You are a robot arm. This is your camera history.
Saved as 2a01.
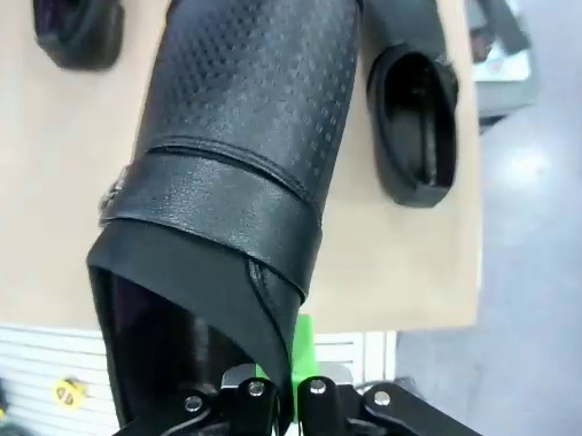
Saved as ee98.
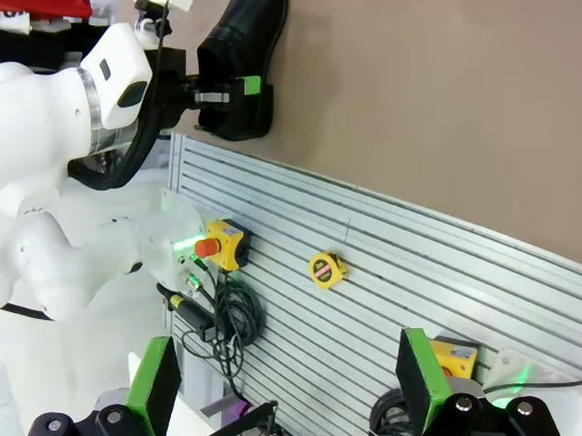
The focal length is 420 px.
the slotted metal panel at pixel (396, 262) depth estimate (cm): 62.1
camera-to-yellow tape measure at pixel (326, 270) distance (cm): 68.8
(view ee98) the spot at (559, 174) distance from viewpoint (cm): 33.1
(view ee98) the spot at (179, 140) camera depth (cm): 94.8
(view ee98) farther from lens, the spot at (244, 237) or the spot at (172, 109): spot at (244, 237)
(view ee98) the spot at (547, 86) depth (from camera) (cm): 32.2
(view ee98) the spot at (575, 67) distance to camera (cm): 30.0
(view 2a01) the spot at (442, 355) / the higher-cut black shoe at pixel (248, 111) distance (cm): 146.0
